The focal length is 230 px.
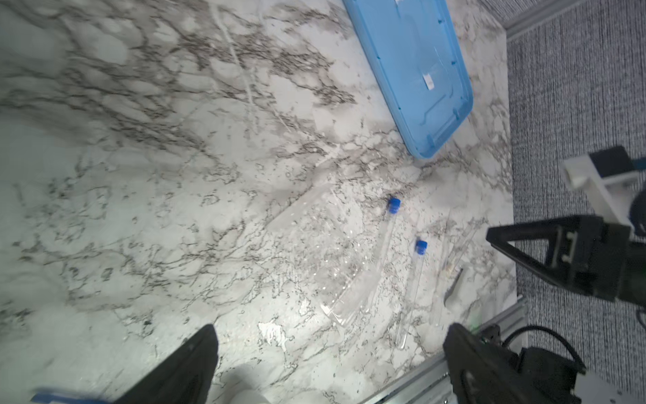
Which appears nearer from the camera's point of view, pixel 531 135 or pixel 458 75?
pixel 458 75

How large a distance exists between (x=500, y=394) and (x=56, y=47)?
0.306 m

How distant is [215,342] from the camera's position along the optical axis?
0.307ft

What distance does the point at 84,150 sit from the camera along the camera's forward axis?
18.0cm

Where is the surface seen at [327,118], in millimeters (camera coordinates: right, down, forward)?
(7, -99, 299)

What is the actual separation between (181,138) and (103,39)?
3.27 inches

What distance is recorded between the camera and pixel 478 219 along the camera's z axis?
1.655ft

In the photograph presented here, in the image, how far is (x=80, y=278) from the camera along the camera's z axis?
0.575ft

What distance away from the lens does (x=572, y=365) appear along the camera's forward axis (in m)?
0.354

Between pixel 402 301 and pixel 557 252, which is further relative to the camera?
pixel 402 301

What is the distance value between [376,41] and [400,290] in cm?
35.3

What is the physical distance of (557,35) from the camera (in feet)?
1.960

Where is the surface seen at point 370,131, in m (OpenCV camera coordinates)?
(0.070, -0.095, 0.338)

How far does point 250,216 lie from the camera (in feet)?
0.793

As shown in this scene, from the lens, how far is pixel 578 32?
0.567 m

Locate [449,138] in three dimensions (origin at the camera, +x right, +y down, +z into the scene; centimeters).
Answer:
(25.2, -11.8, 45.7)

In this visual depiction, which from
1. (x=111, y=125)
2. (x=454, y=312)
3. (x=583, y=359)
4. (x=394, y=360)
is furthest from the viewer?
(x=583, y=359)

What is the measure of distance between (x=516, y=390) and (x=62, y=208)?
26.6 cm

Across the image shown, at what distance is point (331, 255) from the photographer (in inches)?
11.51

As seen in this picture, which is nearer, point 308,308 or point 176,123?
point 176,123

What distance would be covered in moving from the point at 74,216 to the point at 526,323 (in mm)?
934

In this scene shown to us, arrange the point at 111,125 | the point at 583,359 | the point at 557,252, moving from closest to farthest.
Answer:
the point at 111,125, the point at 557,252, the point at 583,359

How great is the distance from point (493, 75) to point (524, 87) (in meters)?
0.168
